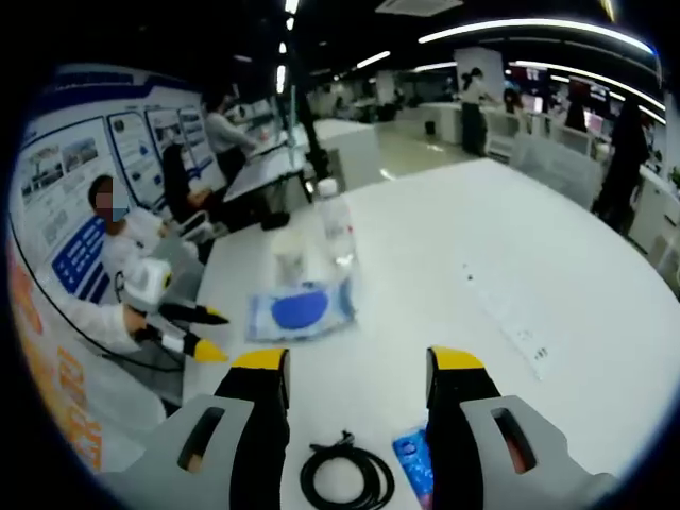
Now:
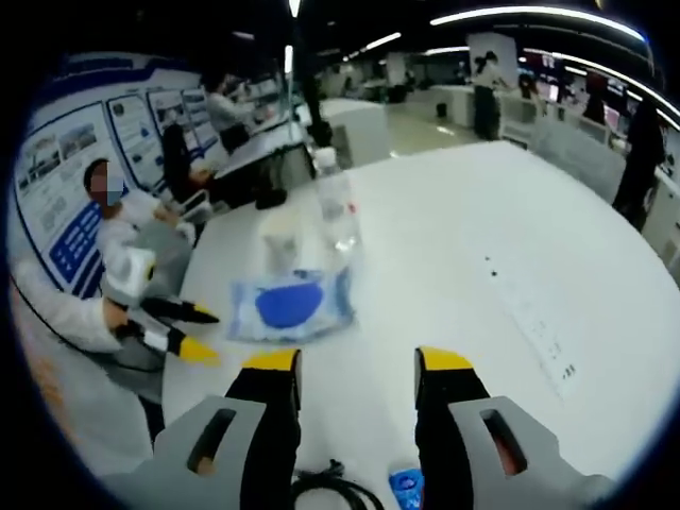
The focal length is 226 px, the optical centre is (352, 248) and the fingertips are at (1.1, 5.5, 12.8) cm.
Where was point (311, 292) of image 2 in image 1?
[319, 299]
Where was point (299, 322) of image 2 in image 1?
[309, 323]
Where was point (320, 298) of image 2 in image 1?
[326, 303]
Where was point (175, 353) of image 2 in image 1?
[191, 354]
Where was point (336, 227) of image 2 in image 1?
[337, 245]
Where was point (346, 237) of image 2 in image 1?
[346, 253]
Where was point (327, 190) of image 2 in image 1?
[328, 213]
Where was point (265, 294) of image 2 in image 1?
[278, 302]
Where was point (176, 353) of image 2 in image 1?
[192, 354]
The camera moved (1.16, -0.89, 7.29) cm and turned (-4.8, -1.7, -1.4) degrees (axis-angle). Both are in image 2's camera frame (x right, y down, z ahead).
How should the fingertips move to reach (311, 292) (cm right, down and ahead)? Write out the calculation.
Match in image 1: (319, 299)
Lens distortion: small
Corrected for the turn = (319, 299) rotated by (4.8, 1.7, 1.4) degrees = (325, 279)
Parallax in x = 325 - 311 = 14 px
Pixels from centre = 325 - 352 = -27 px
Depth = (focal length · move right - pixels from centre · move ahead) / parallax = (226 · 1.16 - (-27) · 7.29) / 14 = (262.16 - (-196.83)) / 14 = 458.99 / 14 = 32.8 cm
Right of the camera ≈ -6.0 cm
Down from the camera ≈ 6.6 cm
Offset = (right, down, depth) - fingertips = (-6.0, 6.6, 32.8) - (1.1, 5.5, 12.8) = (-7.1, 1.1, 20.0) cm
If I closed now, would that point be between the fingertips? no
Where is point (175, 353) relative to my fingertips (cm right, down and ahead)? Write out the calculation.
Match in image 1: (191, 354)
Lens distortion: too large to triangulate
Depth by eye ≈ 19.1 cm
Right of the camera ≈ -21.8 cm
Down from the camera ≈ 13.0 cm
Offset = (right, down, depth) - fingertips = (-21.8, 13.0, 19.1) - (1.1, 5.5, 12.8) = (-22.9, 7.5, 6.3) cm
If I closed now, would that point be between the fingertips? no
